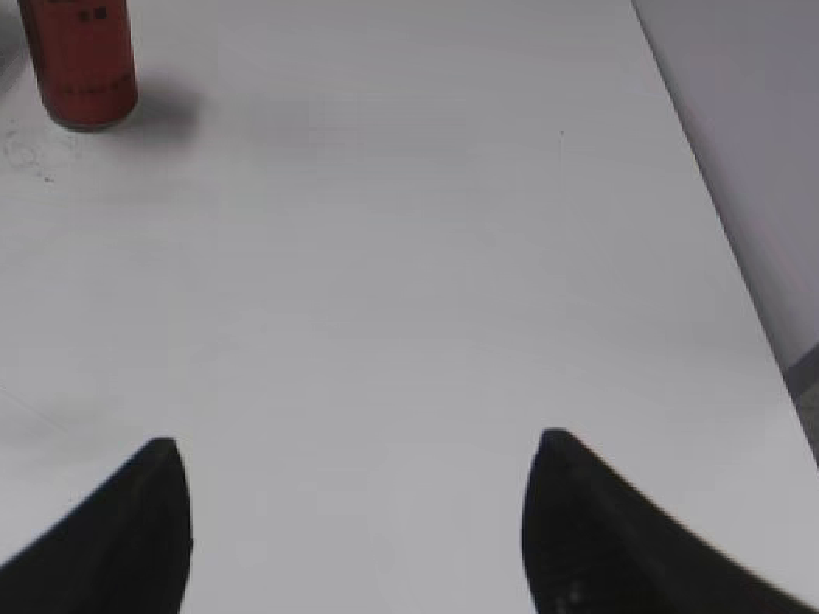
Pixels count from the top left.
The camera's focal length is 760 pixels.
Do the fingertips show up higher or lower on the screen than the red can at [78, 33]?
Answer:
Lower
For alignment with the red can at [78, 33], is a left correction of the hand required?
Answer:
Yes
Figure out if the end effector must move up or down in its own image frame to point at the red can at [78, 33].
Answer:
Up
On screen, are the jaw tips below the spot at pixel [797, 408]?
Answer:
Yes
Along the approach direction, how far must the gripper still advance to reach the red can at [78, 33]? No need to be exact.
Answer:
32 centimetres
